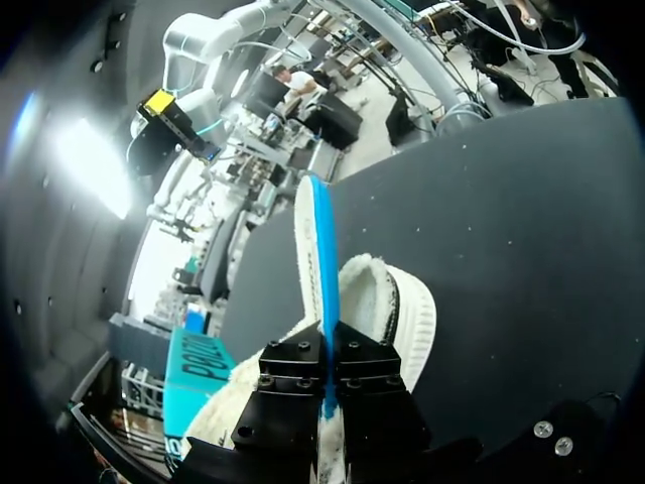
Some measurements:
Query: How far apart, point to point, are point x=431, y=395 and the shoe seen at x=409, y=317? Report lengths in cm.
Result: Approximately 6.8 cm.
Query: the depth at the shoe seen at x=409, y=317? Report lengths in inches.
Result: Approximately 4.6 in.
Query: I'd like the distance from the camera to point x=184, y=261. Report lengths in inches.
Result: Approximately 158.1 in.
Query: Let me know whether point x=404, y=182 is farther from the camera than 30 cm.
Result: No.
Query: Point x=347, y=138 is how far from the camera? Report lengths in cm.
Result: Approximately 198.3 cm.
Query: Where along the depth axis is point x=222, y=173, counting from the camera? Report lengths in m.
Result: Approximately 3.153 m.
